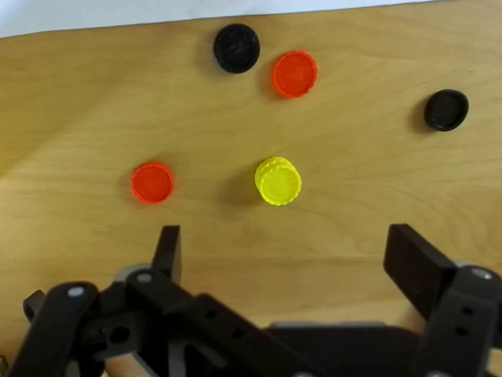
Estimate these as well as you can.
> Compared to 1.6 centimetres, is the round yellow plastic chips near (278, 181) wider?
yep
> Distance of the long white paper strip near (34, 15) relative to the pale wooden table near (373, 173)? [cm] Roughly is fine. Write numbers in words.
twenty-seven centimetres
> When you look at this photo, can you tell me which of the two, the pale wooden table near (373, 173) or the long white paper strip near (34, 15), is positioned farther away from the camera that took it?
the pale wooden table
